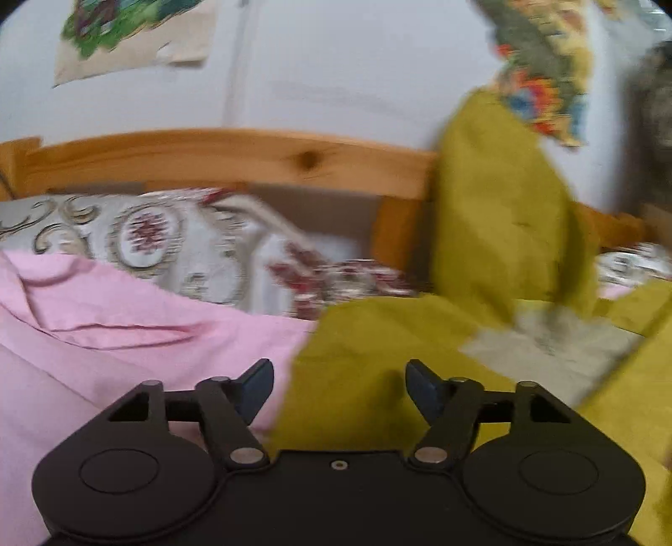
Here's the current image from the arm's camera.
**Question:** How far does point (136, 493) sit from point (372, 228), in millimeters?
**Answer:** Just about 331 millimeters.

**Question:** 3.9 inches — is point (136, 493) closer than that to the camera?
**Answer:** yes

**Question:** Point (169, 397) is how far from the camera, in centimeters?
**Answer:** It's roughly 8.4 centimeters from the lens.

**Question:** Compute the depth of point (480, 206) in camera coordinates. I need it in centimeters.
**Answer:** 26.8 centimeters.

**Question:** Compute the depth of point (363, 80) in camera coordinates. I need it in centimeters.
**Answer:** 31.3 centimeters or so.

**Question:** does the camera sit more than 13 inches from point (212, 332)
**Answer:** no

